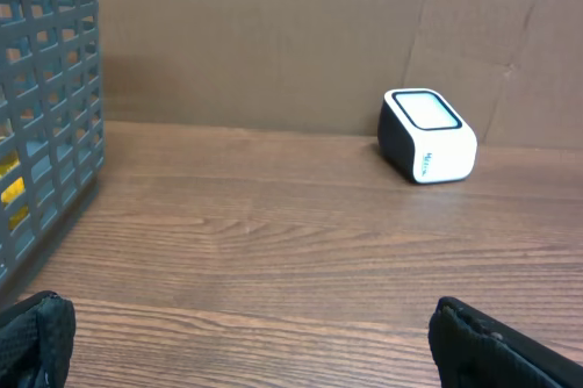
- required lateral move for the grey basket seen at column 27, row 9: left
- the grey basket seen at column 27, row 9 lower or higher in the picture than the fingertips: higher
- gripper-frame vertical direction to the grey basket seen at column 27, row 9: up
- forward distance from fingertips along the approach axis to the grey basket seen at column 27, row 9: 20 cm
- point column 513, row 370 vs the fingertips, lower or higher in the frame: lower
